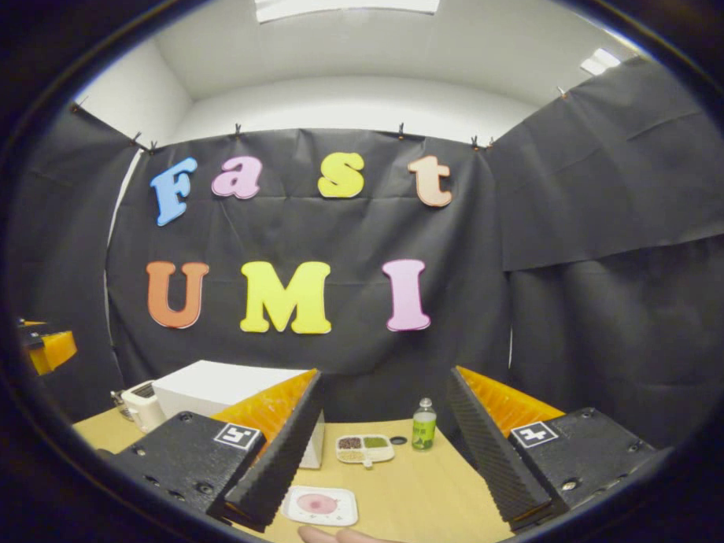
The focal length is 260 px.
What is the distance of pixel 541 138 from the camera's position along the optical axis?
67.4cm

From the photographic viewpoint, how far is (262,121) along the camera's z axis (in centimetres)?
107.0

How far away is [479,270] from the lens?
910mm

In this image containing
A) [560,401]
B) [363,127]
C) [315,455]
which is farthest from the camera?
[363,127]

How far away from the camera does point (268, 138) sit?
0.976m

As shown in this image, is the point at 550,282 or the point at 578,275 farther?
the point at 550,282

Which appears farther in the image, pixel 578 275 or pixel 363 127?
pixel 363 127

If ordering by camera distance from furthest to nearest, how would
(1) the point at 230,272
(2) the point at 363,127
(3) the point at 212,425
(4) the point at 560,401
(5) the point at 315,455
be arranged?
(2) the point at 363,127, (1) the point at 230,272, (4) the point at 560,401, (5) the point at 315,455, (3) the point at 212,425

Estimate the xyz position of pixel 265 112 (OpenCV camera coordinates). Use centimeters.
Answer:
(-57.9, -104.1, 109.9)

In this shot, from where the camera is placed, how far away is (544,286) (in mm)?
692

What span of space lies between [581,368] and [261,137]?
1.635m

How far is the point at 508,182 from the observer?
88.4 cm

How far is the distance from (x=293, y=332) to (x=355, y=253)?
1.292 feet

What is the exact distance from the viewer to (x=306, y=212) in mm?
937

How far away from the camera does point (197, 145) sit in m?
0.903

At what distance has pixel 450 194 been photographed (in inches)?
38.52

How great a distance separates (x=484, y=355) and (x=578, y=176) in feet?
2.720

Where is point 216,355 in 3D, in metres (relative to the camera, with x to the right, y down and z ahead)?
(-0.568, 0.363, 0.810)

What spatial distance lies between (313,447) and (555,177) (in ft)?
3.871

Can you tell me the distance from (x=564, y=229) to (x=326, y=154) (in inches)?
39.11

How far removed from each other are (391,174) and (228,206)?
70.5 cm

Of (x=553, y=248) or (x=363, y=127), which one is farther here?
(x=363, y=127)

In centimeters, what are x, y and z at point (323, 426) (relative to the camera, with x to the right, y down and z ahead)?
(-13.3, 56.1, 66.2)
